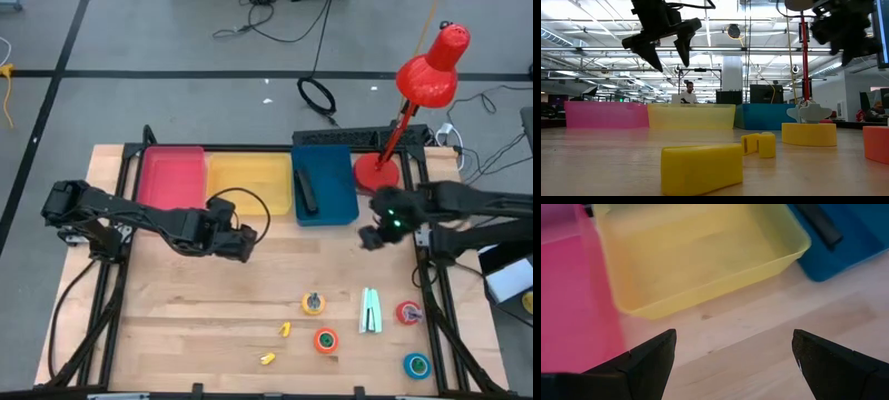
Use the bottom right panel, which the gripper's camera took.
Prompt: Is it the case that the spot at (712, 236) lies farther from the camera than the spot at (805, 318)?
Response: Yes.

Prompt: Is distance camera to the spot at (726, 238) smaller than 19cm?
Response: No.

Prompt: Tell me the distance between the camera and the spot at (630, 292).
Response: 25.6cm.

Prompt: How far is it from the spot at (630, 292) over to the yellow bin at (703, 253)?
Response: 13.2cm.

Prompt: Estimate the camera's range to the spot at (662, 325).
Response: 25.5cm.

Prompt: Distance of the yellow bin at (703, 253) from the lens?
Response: 29.8cm.

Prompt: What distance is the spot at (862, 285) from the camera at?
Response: 28.6cm.

